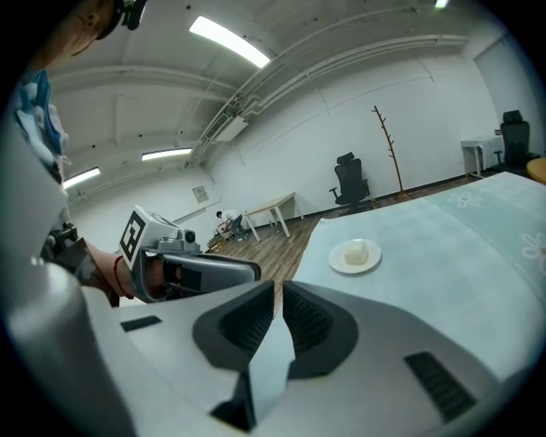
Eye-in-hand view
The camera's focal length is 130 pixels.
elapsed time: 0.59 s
**Does the camera see the surface at (174, 296) at a greater distance than the surface at (316, 111)? Return a boolean.**
False

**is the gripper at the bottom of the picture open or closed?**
it looks nearly closed, with just a narrow gap between the black fingertips.

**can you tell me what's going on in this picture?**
it's a fisheye view from a gripper in a big white room, with a small pale item on a white dish on a cloth-covered table, someone holding another gripper device on the left, and chairs and desks in the background.

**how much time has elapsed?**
0.59 s

**Which one is farther, camera-wise: the plate @ (356, 254) or the surface at (245, 101)? Answer in a sentence.**
The surface at (245, 101) lies farther out.

**How far off is the surface at (357, 188) from whoever took this picture? Tell me briefly.**
Somewhere near 2.10 meters.

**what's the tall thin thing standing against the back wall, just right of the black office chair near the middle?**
it's a brown wooden coat rack.

**Need depth of the surface at (225, 125) from the camera. Answer in a sentence.**
Its depth is about 2.59 meters.

